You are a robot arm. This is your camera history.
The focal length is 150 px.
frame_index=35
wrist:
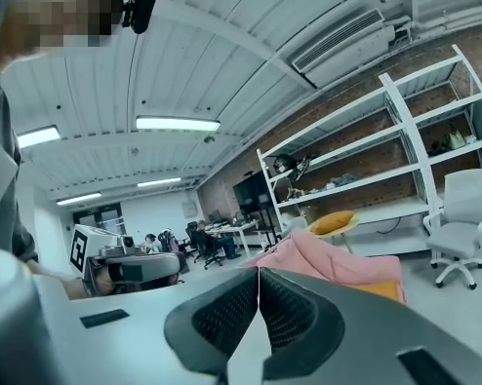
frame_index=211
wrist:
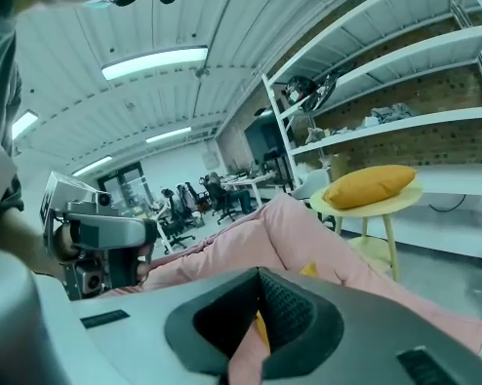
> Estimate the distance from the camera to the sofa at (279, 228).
Around 0.42 metres.
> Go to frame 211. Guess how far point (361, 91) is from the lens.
Around 1.00 metres.
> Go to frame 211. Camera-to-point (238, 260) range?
Around 0.36 metres.
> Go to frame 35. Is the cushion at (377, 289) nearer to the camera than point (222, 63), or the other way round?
The cushion at (377, 289).
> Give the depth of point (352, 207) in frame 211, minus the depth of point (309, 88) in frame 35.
-1.50 metres.
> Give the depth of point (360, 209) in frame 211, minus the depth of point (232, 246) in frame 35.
-3.29 metres.
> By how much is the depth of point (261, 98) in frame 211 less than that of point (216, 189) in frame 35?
2.41 metres.
